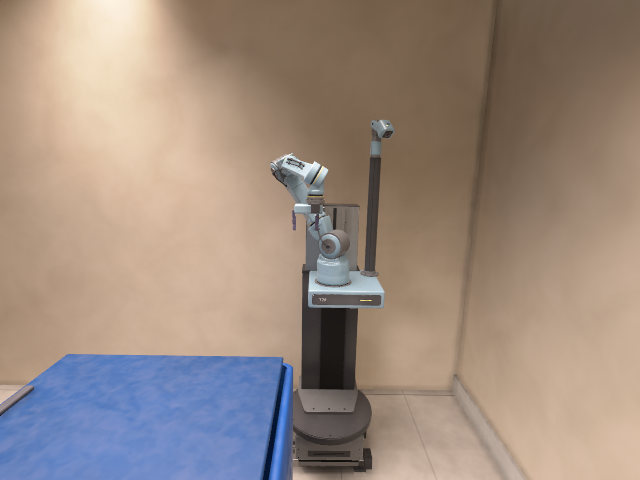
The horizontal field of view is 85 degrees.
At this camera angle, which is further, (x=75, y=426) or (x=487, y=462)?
(x=487, y=462)

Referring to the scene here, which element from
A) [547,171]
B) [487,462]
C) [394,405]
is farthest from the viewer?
[394,405]

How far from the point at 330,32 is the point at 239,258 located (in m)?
1.372

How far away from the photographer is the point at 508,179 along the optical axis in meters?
1.724

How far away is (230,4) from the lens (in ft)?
6.091

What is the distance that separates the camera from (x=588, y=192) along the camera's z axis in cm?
121.5

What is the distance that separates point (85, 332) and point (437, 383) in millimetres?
2302

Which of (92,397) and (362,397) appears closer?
(92,397)

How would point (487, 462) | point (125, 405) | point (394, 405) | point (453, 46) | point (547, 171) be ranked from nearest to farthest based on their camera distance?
point (125, 405) < point (547, 171) < point (487, 462) < point (453, 46) < point (394, 405)

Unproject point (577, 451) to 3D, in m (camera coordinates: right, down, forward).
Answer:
(0.916, 0.752, 1.244)

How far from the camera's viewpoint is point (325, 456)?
165.4 centimetres

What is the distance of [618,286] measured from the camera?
1089mm

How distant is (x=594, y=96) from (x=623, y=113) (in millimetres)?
152

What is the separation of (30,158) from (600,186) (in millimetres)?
2742

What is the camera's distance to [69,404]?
3.637ft

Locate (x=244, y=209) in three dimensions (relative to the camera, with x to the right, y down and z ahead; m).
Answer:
(-0.448, -0.181, 2.077)

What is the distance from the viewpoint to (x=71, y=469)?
874 millimetres

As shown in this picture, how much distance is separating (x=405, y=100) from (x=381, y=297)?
115.5 centimetres

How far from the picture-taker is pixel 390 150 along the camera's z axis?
2016 mm

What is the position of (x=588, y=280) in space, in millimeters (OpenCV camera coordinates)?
(927, 140, 1208)

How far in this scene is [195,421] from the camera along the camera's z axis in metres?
1.046

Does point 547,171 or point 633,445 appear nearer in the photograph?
point 633,445

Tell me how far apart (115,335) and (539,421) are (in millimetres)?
2354
